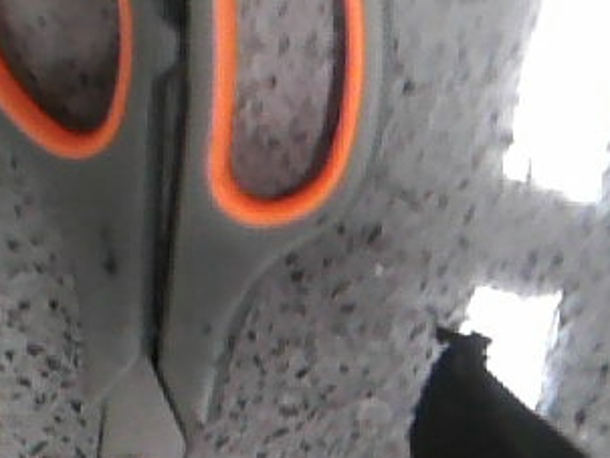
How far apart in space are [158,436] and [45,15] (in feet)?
0.253

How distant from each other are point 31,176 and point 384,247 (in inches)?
2.55

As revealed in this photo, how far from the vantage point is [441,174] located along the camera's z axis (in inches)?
6.84

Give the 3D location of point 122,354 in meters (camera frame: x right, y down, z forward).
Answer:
(-0.032, 0.022, 0.173)

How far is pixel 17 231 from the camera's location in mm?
179

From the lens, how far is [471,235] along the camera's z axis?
176 millimetres

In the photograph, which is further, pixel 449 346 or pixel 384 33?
pixel 449 346

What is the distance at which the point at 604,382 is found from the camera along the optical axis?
0.592 ft

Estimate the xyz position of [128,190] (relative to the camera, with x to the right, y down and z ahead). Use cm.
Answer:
(-3.0, -0.6, 16.5)

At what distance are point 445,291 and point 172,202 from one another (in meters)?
0.050

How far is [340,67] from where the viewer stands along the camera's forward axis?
0.559ft

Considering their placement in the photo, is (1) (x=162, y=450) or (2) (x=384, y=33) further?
(1) (x=162, y=450)

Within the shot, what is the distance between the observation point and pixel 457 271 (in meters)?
0.177

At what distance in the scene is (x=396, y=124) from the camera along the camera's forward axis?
6.78 inches

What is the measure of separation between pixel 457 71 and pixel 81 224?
6.9 cm

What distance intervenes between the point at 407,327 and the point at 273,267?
2.6cm

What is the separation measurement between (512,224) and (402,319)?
0.025m

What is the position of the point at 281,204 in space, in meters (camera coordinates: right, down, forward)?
(-0.004, -0.004, 0.166)

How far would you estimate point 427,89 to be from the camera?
171 millimetres

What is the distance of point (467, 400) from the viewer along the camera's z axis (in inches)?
4.08
